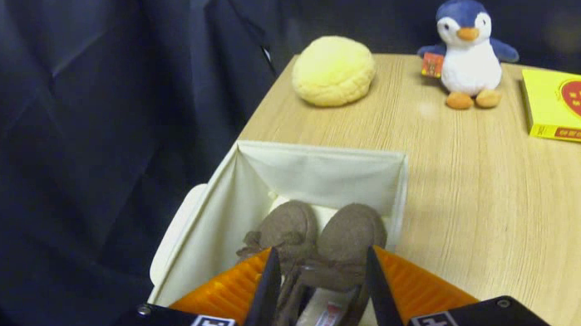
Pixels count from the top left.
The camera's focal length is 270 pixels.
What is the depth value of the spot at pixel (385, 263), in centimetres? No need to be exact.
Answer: I'd say 12 cm.
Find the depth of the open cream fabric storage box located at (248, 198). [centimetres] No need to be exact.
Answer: Approximately 34 cm.
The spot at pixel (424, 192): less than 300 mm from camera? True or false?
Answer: false
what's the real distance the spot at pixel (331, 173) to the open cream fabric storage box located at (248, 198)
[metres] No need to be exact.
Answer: Just about 0.12 m.
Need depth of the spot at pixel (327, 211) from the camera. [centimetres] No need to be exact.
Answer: That's 35 cm.
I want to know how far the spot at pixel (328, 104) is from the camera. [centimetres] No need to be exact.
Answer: Around 52 cm.
